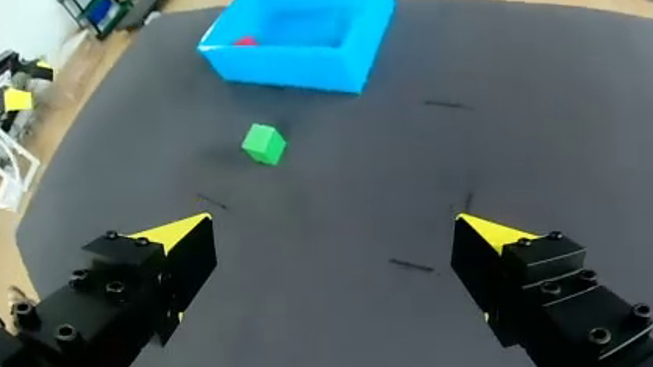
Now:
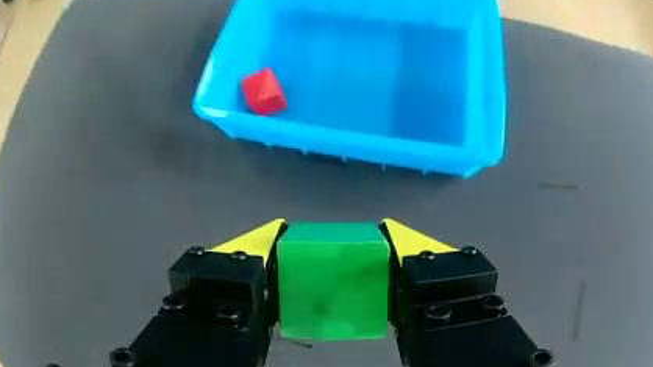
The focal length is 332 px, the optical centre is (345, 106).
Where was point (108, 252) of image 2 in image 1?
[136, 156]
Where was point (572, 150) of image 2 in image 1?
[469, 81]
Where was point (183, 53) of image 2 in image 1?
hidden
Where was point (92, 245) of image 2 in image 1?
[128, 154]
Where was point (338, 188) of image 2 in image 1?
[277, 107]
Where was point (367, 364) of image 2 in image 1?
[258, 231]
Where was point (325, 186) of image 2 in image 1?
[270, 107]
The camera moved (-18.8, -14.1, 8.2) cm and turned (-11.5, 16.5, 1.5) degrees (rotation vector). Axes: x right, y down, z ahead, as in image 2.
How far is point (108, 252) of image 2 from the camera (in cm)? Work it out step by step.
Match in image 1: (136, 156)
Lens distortion: too large to triangulate
Depth by eye ≈ 25.2 cm
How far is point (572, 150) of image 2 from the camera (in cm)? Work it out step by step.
Match in image 1: (469, 81)
Lens distortion: too large to triangulate
Depth by eye ≈ 26.4 cm
